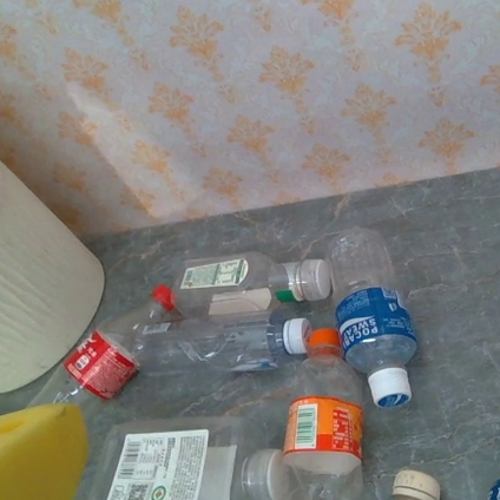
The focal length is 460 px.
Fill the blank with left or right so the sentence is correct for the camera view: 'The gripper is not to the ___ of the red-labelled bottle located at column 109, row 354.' Left
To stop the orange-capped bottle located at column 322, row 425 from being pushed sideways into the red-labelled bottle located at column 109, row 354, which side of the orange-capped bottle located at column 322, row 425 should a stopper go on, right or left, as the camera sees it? Left
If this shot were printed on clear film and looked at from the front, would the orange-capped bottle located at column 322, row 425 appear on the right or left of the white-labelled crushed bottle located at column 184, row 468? Right
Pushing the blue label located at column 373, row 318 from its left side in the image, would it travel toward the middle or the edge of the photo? The edge
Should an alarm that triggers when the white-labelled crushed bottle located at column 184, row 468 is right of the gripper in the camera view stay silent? Yes
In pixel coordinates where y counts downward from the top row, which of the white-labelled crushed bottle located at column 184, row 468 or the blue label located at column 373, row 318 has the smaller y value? The blue label
